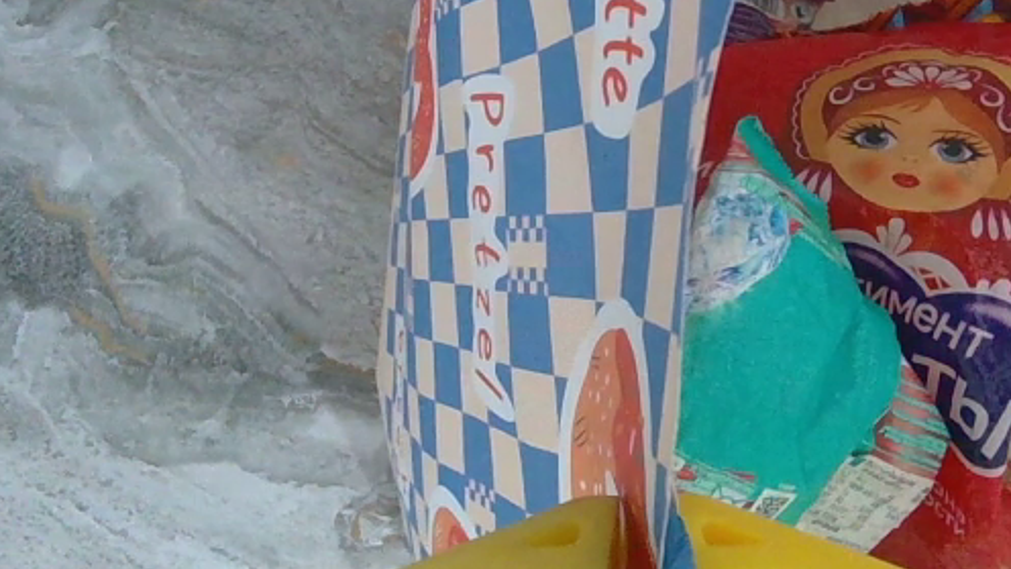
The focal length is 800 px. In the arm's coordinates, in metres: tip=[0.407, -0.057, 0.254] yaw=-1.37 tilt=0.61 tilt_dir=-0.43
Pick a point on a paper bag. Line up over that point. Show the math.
Paper bag: at (545, 153)
Going straight down, the gripper lands at: (548, 465)
Gap right in the picture ~ -0.005 m
Gap up in the picture ~ 0.048 m
Picture right, in the arm's axes = (cos(yaw), sin(yaw)) = (cos(-1.37), sin(-1.37)) = (0.199, -0.980)
Picture up, in the arm's axes = (-sin(yaw), cos(yaw)) = (0.980, 0.199)
Move = gap right * picture right + gap up * picture up = -0.005 * (0.199, -0.980) + 0.048 * (0.980, 0.199) = (0.046, 0.014) m
New position = tip + move = (0.407, -0.057) + (0.046, 0.014) = (0.453, -0.043) m
Length of the move = sqrt(0.046**2 + 0.014**2) = 0.048 m
Lined up before moving (within 0.02 m)? 0.048 >= 0.02, so no
